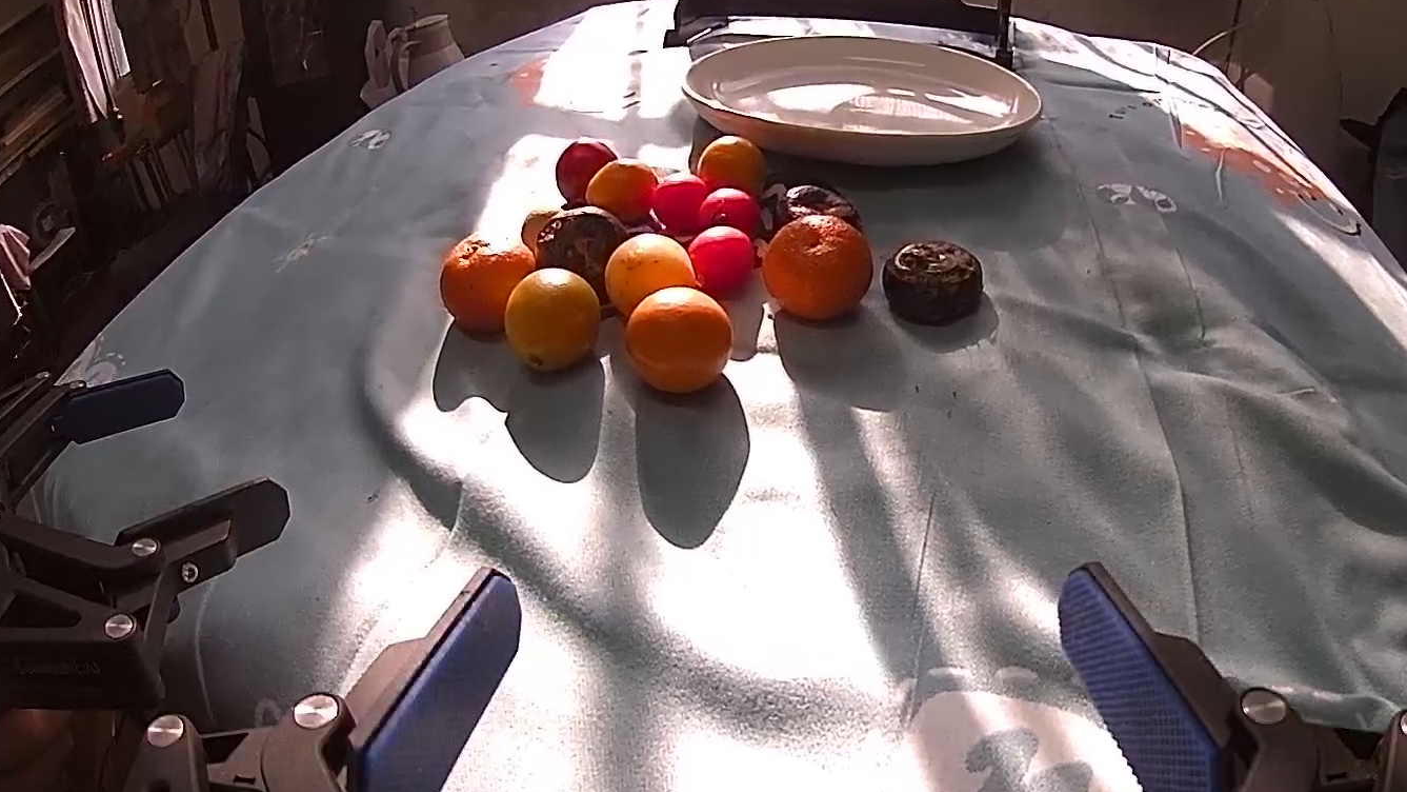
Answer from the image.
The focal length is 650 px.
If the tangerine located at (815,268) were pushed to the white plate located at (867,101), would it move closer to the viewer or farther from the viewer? farther
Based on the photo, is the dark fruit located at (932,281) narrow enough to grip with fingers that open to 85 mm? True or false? True
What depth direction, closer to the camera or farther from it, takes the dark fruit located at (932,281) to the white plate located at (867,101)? farther
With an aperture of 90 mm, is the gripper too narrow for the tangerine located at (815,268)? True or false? False
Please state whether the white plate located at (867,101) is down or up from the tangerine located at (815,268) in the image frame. up
